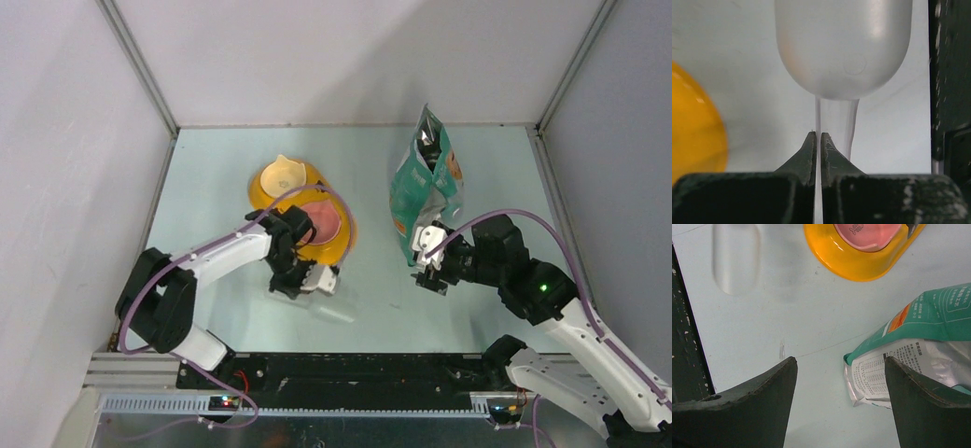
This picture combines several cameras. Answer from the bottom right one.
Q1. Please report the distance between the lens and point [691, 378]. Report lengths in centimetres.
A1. 31.2 cm.

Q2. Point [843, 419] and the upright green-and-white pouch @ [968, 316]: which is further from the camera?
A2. Point [843, 419].

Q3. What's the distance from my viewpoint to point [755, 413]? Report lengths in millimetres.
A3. 82 mm.

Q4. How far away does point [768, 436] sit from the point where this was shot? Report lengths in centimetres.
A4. 9.5 cm.

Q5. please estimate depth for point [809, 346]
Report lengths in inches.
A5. 14.3 in.

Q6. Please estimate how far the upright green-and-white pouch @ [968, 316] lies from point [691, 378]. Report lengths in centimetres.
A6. 35.8 cm.

